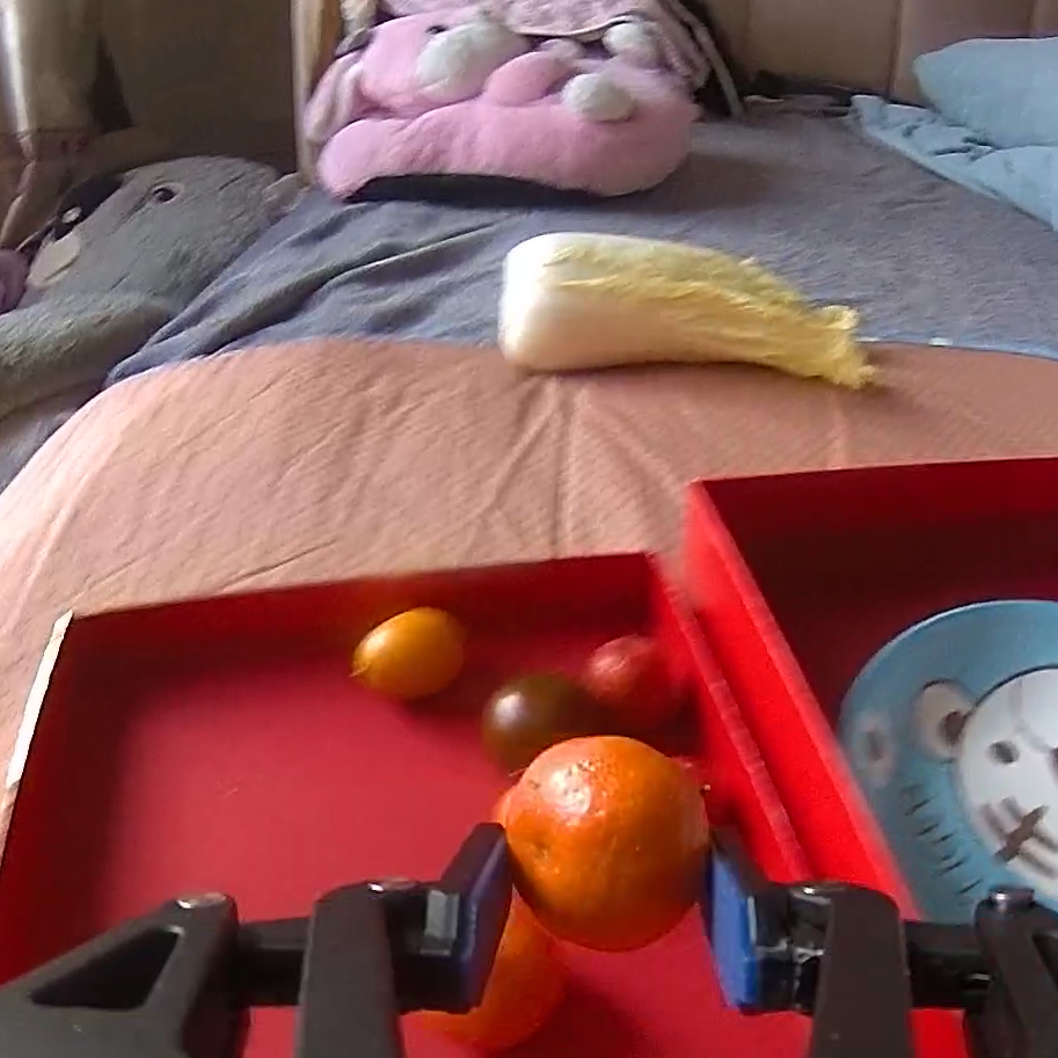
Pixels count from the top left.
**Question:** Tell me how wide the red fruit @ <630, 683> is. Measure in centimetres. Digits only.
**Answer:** 3.5

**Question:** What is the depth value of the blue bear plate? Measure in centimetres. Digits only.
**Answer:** 30.4

